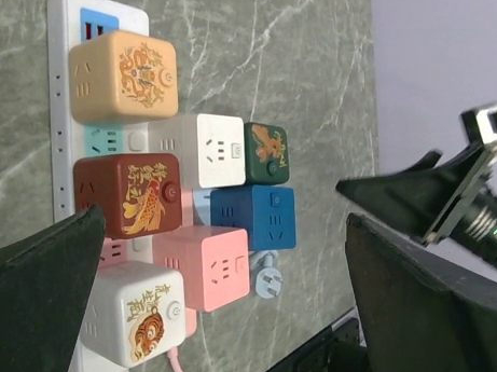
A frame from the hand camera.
Operator: Is the brown cube at pixel (135, 188) neither right of the centre nor in the exact middle of the photo? Answer in JSON.
Robot: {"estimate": "yes"}
Operator: With y measured downward from the top of the image, whose center has the lower y number, the brown cube at pixel (135, 188) or the plug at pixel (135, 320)? Answer in JSON.
Robot: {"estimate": "the brown cube"}
